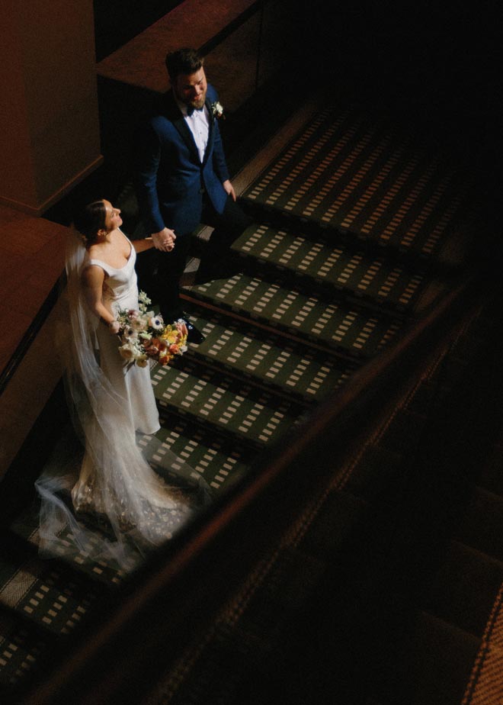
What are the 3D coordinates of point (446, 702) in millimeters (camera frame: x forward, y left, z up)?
(2104, -520, -929)

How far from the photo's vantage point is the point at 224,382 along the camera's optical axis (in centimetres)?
505

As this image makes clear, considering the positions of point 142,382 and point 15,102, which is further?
point 15,102

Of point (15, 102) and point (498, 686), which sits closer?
point (498, 686)

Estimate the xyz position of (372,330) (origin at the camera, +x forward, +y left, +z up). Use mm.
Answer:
(4996, -762, 137)

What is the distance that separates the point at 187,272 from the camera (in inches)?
208

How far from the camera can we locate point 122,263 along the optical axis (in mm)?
4094

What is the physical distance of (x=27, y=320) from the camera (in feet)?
21.3

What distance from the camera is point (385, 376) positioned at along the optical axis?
157 cm

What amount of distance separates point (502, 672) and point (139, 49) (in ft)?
25.3

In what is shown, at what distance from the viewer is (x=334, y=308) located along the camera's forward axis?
5133mm

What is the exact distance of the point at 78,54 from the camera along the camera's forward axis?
23.4 feet

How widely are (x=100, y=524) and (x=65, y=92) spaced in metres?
4.21

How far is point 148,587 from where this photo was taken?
102 cm

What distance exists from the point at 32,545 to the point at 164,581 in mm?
4076

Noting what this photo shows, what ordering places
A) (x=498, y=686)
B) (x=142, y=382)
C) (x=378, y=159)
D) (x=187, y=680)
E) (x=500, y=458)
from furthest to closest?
(x=378, y=159), (x=142, y=382), (x=500, y=458), (x=498, y=686), (x=187, y=680)

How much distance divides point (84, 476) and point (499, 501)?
2.62 m

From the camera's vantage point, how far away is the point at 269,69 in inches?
236

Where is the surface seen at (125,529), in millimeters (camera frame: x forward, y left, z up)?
(4691, 748, -1050)

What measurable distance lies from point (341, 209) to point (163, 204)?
1.48 m

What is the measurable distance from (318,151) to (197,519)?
16.8 ft

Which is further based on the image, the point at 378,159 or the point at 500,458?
the point at 378,159

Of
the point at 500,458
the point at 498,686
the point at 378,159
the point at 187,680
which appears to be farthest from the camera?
the point at 378,159
